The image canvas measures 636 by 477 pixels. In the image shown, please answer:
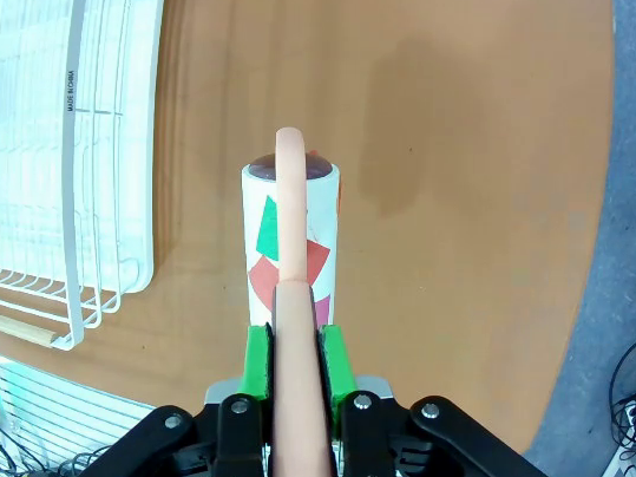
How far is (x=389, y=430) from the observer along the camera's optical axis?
0.105 meters

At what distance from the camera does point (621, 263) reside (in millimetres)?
993

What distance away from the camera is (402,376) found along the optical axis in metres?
0.418

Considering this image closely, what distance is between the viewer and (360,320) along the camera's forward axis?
0.415 meters

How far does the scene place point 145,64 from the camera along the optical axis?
382 mm

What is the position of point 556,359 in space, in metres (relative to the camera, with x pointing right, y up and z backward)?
(0.255, -0.125, -0.392)

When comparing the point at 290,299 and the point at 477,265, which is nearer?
the point at 290,299

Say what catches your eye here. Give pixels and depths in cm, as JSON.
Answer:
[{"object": "table", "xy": [457, 202], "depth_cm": 37.9}]

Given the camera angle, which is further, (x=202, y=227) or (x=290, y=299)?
(x=202, y=227)

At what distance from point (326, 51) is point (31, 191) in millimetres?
391

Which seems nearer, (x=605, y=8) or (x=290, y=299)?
(x=290, y=299)

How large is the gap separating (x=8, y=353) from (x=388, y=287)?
0.566m

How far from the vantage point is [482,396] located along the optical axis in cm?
41.0

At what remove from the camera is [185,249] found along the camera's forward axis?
1.408 feet

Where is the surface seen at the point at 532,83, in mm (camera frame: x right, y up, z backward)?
(199, 145, -344)

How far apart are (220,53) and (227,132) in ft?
0.263

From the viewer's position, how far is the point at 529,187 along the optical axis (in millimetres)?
365

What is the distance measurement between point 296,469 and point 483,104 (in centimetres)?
35.3
